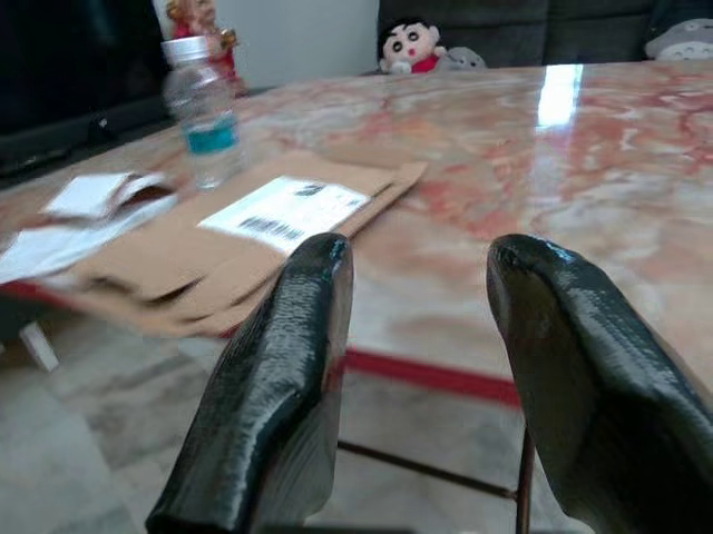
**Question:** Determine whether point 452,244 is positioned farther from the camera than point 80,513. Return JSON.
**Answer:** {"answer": false}

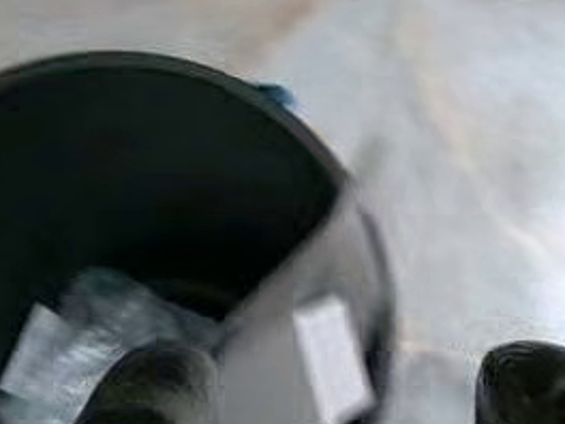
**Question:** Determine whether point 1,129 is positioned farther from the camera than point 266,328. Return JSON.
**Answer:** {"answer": true}

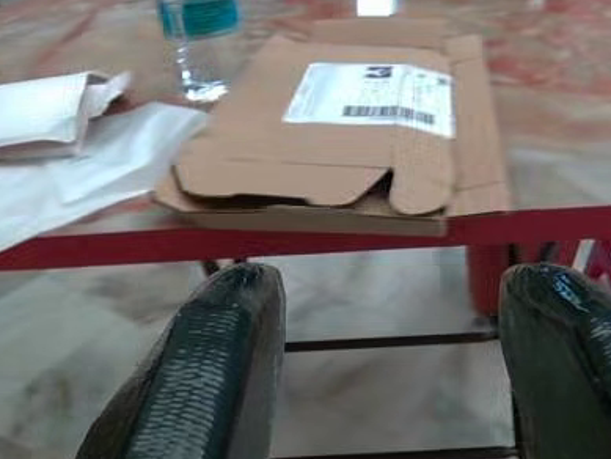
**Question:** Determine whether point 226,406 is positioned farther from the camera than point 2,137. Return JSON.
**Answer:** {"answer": false}

